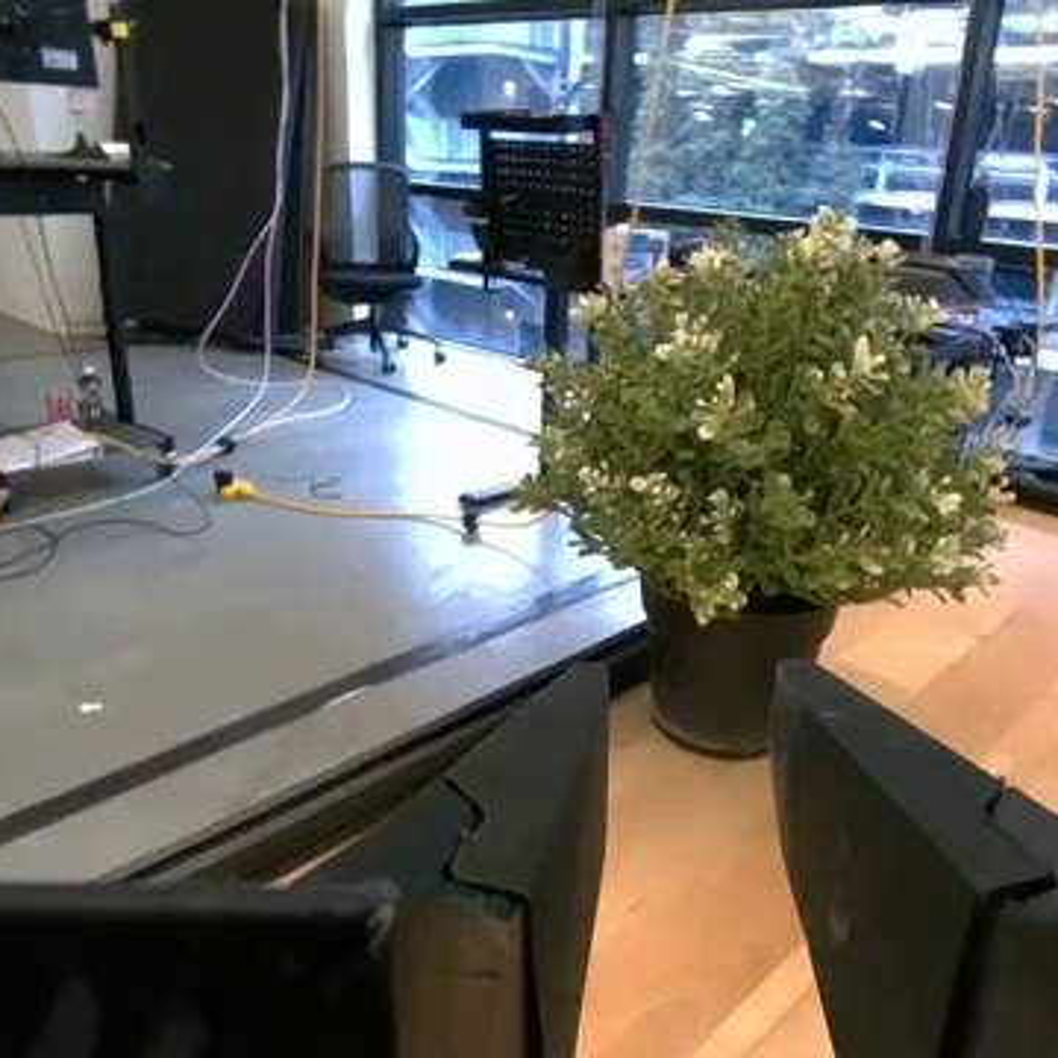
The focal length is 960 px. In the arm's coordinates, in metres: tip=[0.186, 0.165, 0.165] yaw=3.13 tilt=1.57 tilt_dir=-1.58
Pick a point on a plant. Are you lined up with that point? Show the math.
Plant: at (765, 471)
Going straight down, the gripper lands: below the picture
Gap right in the picture ≈ 0.045 m
Gap up in the picture ≈ 0.218 m
Picture right, in the arm's axes = (cos(yaw), sin(yaw)) = (cos(3.13), sin(3.13)) = (-1.000, 0.012)
Picture up, in the arm's axes = (-sin(yaw), cos(yaw)) = (-0.012, -1.000)
Move = gap right * picture right + gap up * picture up = 0.045 * (-1.000, 0.012) + 0.218 * (-0.012, -1.000) = (-0.048, -0.217) m
Goal = tip + move = (0.186, 0.165) + (-0.048, -0.217) = (0.138, -0.052) m
Distance to move = sqrt((-0.048)^2 + (-0.217)^2) = 0.222 m
Lined up (within 0.02 m)? 0.222 >= 0.02, so no
